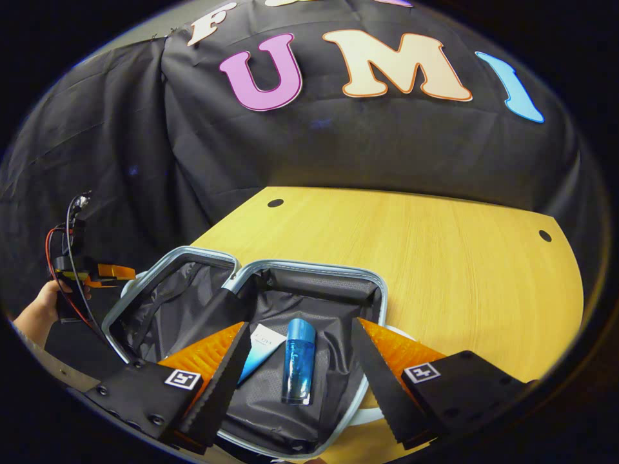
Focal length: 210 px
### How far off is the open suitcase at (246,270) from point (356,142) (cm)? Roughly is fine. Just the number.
49

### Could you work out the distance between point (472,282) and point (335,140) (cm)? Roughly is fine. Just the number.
55

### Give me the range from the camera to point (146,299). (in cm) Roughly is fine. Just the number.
34

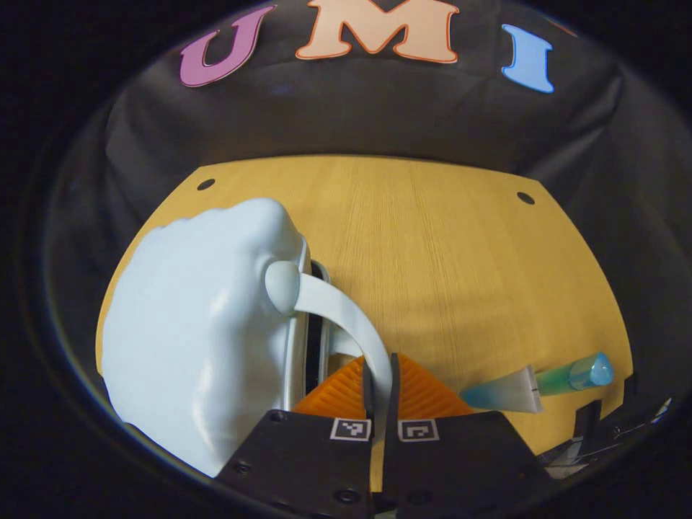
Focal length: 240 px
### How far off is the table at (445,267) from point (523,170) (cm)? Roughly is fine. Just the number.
51

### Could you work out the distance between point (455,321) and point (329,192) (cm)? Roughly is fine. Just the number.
35

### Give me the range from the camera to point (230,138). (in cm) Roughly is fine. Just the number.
51

